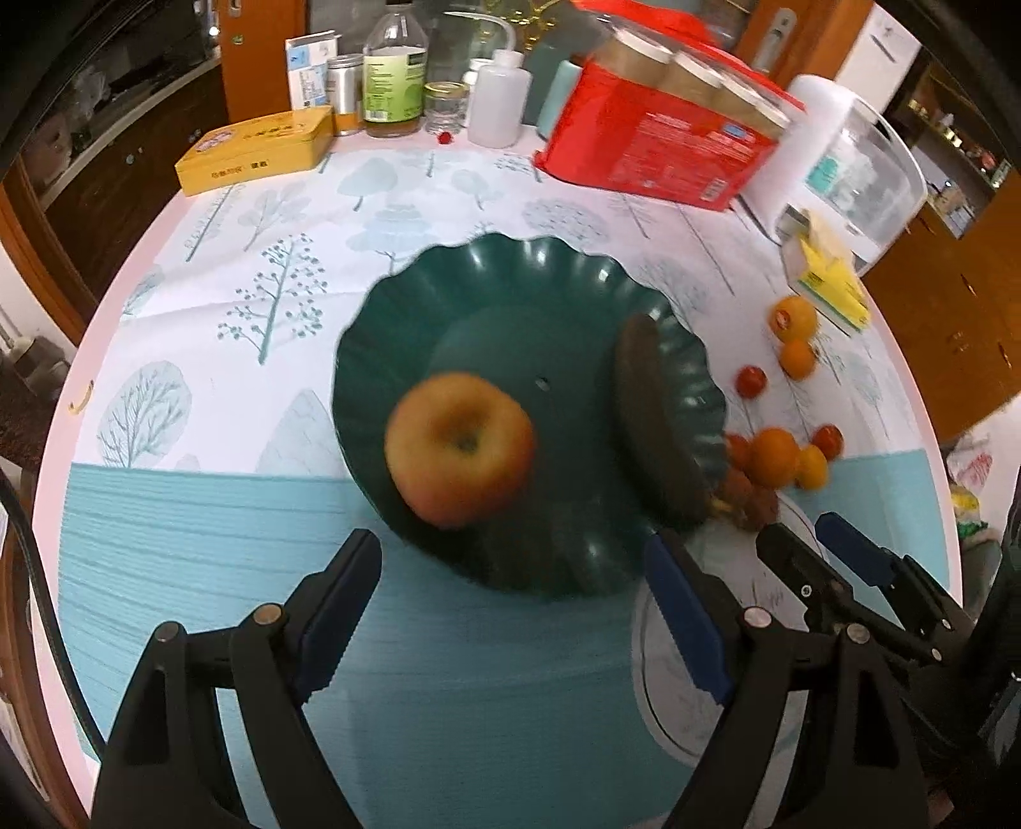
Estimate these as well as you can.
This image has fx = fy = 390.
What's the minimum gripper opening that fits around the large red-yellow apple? 6.3cm
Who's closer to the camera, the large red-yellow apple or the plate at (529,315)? The large red-yellow apple
